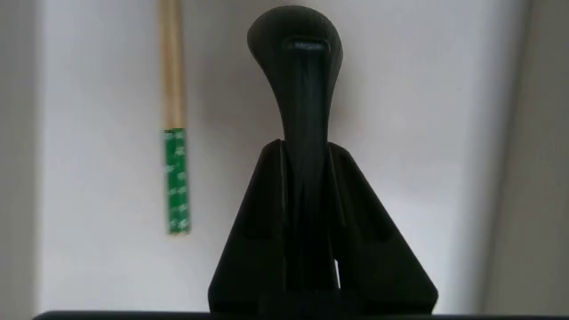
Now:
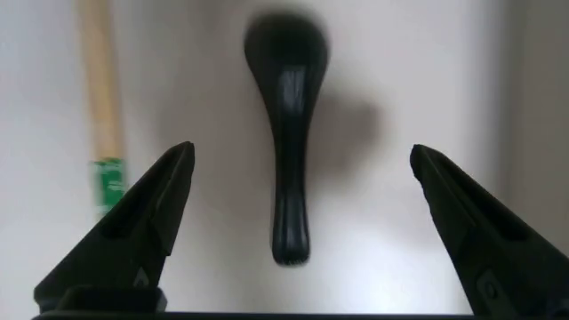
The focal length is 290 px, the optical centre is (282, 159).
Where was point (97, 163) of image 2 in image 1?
[167, 131]
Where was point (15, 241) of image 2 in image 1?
[99, 190]
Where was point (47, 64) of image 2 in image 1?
[132, 47]
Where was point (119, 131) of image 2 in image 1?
[186, 105]
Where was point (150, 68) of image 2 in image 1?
[214, 54]
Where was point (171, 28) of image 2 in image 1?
[234, 21]
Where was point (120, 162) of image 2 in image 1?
[185, 131]
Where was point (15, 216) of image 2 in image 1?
[100, 170]
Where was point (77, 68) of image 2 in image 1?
[155, 51]
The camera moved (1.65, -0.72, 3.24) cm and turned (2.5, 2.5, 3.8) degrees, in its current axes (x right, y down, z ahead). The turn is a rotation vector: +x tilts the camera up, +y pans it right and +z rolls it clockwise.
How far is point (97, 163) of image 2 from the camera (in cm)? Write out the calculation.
Same point in image 1: (167, 131)
Lens distortion: small
Corrected for the turn = (167, 131) rotated by (-2.5, -2.5, -3.8) degrees = (151, 152)
Disparity in x = 151 − 97 = 54 px
Pixels from centre = 151 − 282 = -131 px
Depth = (focal length × move right − pixels from centre × move ahead) ÷ disparity = (290 × 1.65 − (-131) × 3.24) ÷ 54 = (478.5 − (-424.44)) ÷ 54 = 902.94 ÷ 54 = 16.7 cm
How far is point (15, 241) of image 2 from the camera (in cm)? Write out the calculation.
Same point in image 1: (99, 190)
Lens distortion: small
Corrected for the turn = (99, 190) rotated by (-2.5, -2.5, -3.8) degrees = (82, 217)
Disparity in x = 82 − 15 = 67 px
Pixels from centre = 82 − 282 = -200 px
Depth = (focal length × move right − pixels from centre × move ahead) ÷ disparity = (290 × 1.65 − (-200) × 3.24) ÷ 67 = (478.5 − (-648)) ÷ 67 = 1126.5 ÷ 67 = 16.8 cm
